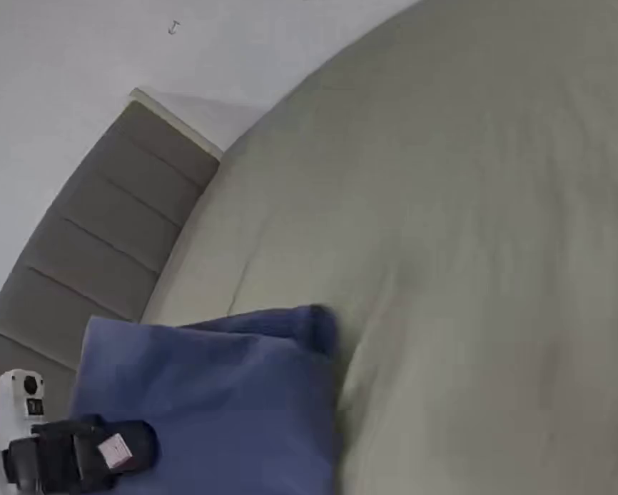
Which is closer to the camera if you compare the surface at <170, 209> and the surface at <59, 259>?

The surface at <59, 259>.

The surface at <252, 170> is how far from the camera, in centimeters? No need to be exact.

90 centimetres.

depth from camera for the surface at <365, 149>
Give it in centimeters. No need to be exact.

51 centimetres.

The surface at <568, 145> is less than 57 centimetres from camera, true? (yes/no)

Yes.

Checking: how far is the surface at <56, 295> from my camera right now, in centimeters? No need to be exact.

86 centimetres.

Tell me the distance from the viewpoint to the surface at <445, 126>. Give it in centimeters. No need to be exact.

41 centimetres.

